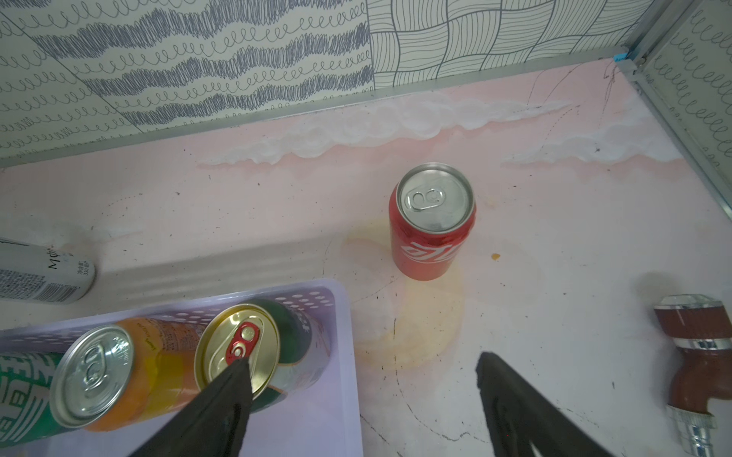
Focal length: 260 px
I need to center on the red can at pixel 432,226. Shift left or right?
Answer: right
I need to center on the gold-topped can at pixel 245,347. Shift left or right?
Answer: left
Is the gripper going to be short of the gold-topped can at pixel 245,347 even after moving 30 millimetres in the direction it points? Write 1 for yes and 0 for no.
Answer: 1
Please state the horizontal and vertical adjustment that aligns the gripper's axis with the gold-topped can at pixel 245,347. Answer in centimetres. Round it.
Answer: 7 centimetres left, 5 centimetres down
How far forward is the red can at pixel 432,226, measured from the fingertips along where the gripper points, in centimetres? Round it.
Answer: 9 centimetres
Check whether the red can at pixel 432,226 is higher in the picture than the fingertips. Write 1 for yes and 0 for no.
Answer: 1
